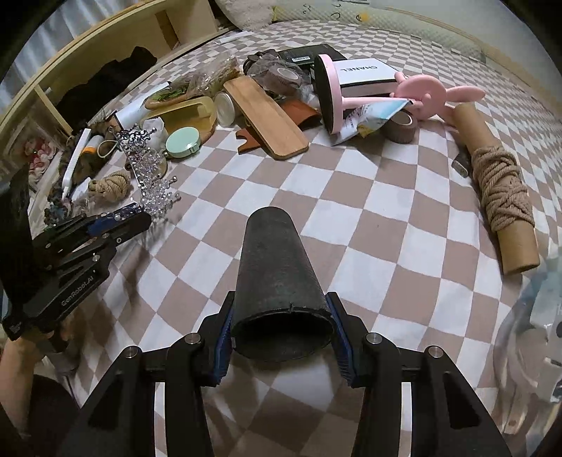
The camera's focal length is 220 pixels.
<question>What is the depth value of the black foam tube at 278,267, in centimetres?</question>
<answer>10.6cm</answer>
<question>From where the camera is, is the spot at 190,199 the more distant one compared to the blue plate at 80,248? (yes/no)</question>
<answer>not in the image</answer>
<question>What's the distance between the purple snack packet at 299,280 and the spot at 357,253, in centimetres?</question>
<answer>not in this picture</answer>
